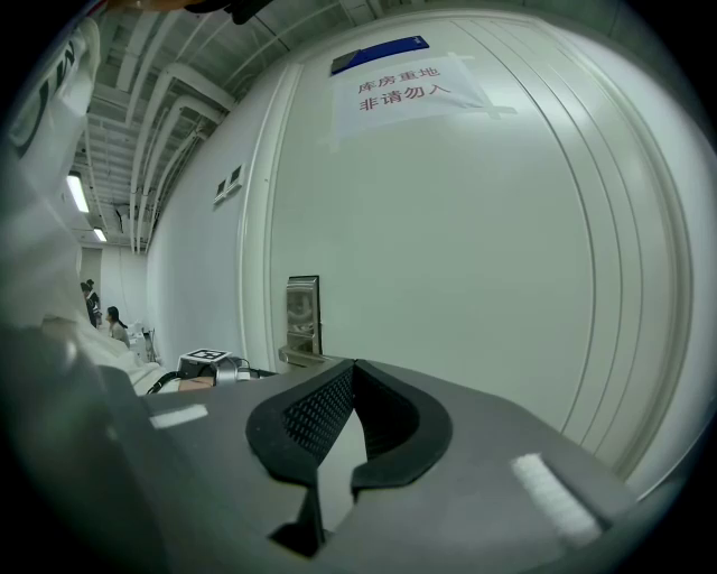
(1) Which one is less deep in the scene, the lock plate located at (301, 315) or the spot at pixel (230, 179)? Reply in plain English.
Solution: For the lock plate located at (301, 315) versus the spot at pixel (230, 179), closer to the camera is the lock plate located at (301, 315).
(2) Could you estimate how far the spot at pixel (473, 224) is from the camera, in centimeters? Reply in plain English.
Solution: Along the camera's viewing axis, the spot at pixel (473, 224) is 18.8 centimeters out.
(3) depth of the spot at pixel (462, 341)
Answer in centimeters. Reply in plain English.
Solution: Seen from the camera, the spot at pixel (462, 341) lies at a depth of 19.3 centimeters.
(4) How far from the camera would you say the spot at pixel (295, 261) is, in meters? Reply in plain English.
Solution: The spot at pixel (295, 261) sits 0.304 meters from the camera.
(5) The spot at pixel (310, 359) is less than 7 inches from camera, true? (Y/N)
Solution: N
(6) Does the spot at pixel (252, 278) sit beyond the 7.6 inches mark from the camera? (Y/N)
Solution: Y
